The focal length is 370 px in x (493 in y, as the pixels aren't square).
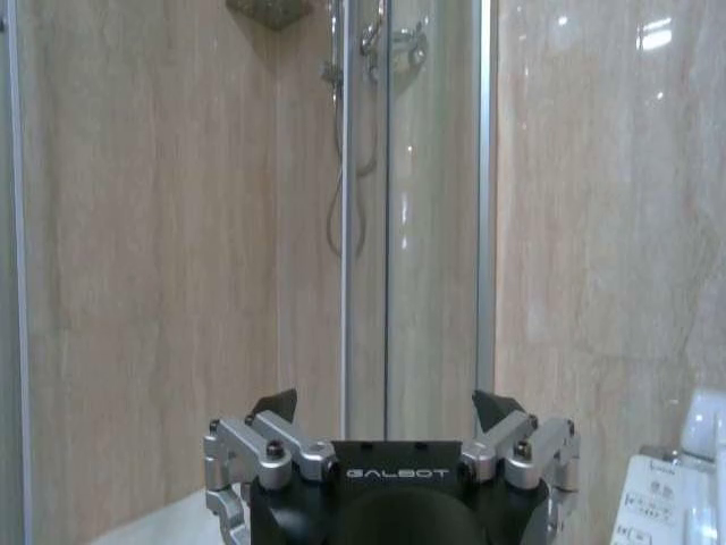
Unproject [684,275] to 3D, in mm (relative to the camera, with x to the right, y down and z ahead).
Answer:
(584, -2, 671)

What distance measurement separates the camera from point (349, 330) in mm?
619

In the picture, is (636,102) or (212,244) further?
(212,244)

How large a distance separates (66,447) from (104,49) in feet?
2.676

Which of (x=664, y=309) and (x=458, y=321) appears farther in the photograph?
(x=458, y=321)

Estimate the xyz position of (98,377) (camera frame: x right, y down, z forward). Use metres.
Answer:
(-0.739, 0.209, 1.025)

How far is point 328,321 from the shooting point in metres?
1.244

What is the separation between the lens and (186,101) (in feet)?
3.922

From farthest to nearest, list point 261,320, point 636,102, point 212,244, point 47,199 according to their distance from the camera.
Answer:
point 261,320 > point 212,244 > point 47,199 > point 636,102

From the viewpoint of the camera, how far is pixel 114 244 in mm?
1051

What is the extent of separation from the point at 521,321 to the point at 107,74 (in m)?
1.205

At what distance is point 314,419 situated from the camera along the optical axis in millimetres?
1273

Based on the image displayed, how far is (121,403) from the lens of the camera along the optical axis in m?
1.069

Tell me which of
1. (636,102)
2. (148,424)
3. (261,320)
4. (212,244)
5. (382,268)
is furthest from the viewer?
(261,320)

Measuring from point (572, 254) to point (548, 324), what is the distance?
0.403ft

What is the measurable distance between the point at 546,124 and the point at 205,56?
3.502ft

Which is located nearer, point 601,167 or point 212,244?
point 601,167

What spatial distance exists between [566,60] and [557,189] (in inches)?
8.10

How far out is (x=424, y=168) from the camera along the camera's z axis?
3.360 ft

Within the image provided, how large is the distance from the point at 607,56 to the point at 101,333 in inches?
52.68

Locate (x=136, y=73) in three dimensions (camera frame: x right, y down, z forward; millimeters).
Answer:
(-671, -449, 1091)

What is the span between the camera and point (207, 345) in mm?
1254

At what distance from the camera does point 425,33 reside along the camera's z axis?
1.022 meters
